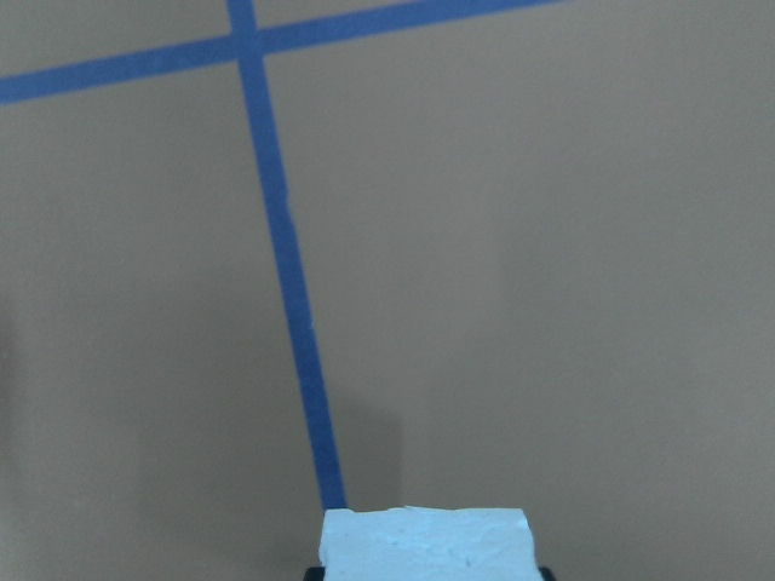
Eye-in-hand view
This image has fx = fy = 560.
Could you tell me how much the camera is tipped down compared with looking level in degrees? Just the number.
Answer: 87
